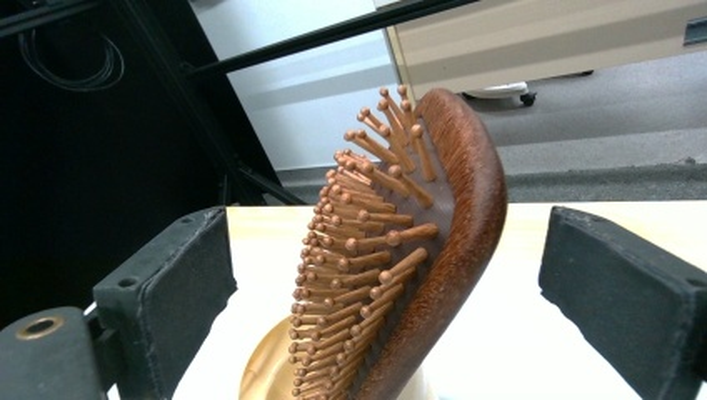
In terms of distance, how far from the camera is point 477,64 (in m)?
1.229

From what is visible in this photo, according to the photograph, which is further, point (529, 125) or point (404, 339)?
point (529, 125)

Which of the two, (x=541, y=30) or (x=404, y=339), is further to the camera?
(x=541, y=30)

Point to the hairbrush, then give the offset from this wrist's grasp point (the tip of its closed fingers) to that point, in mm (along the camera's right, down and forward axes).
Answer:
(417, 250), offset (8, 6, -21)

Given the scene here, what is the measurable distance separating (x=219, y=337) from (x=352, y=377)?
276 mm

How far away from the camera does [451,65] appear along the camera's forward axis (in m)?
1.264

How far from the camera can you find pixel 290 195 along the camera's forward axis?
1576 millimetres

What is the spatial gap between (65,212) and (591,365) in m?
1.437

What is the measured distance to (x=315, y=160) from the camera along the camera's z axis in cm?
171.5

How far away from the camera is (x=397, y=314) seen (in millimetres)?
100

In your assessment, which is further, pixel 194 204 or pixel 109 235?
pixel 194 204

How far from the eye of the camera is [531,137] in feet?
4.860

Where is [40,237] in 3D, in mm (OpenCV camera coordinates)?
(-968, 119, 1116)

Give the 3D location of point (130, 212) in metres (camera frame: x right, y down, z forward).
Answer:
(-0.819, 0.049, 1.331)

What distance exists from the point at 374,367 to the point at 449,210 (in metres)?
0.055

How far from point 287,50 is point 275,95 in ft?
1.674

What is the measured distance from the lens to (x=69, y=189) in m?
1.173

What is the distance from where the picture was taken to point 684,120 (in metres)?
1.262
